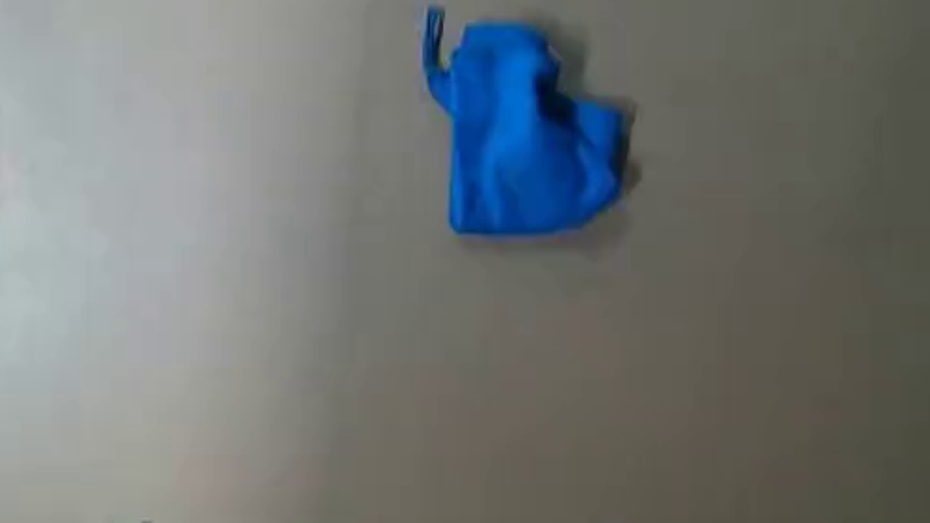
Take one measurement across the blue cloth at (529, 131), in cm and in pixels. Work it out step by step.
Physical size ≈ 14.4 cm
Edges: (512, 24), (546, 231)
Size in pixels = √((546 − 512)² + (231 − 24)²) = 210 px
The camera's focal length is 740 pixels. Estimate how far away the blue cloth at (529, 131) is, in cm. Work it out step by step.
Distance = focal length × physical size / size in pixels = 740 × 14.4 / 210 = 50.7 cm
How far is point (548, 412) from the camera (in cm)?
57.9
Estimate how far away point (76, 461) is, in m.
0.590
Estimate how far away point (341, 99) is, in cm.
52.2
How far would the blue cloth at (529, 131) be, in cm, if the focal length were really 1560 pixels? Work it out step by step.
Distance = focal length × physical size / size in pixels = 1560 × 14.4 / 210 = 107.0 cm
